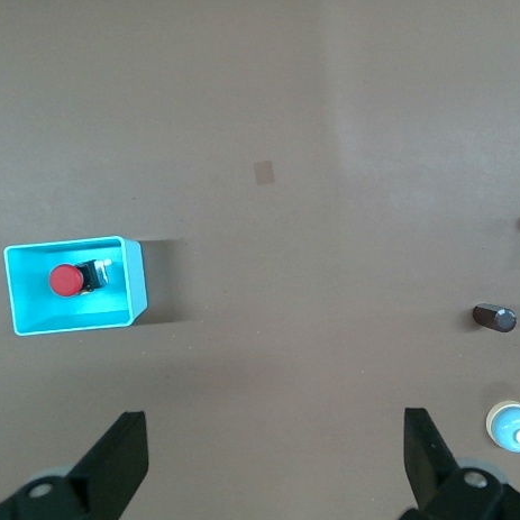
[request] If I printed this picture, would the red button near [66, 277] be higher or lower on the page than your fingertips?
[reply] Higher.
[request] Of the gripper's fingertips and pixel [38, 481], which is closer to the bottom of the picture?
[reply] Pixel [38, 481].
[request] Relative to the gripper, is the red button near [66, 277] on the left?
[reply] Yes.
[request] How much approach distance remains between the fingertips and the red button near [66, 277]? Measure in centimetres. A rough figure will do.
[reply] 34
